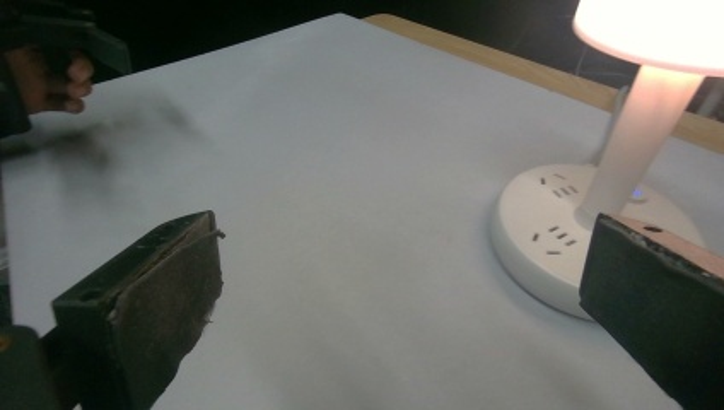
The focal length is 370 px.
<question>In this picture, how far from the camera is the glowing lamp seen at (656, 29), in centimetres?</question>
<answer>14.2</answer>
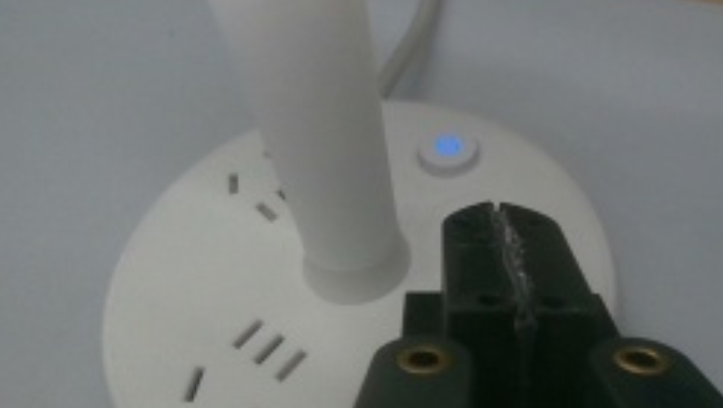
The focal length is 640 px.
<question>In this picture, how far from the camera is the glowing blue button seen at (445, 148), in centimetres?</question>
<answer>16.4</answer>
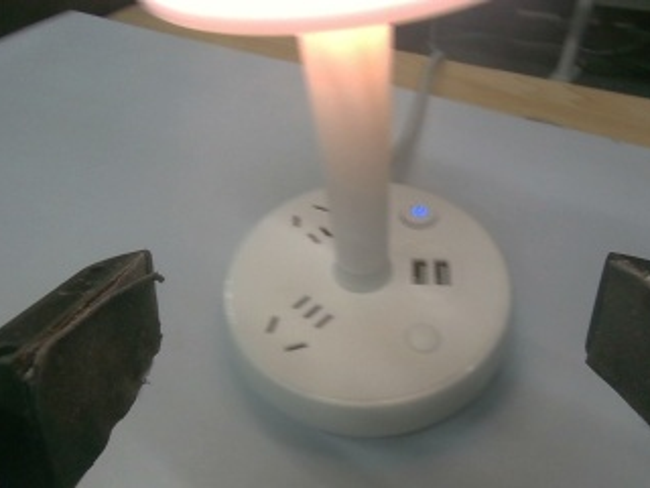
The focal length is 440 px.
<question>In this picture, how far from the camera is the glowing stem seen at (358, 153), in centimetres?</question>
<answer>12.6</answer>
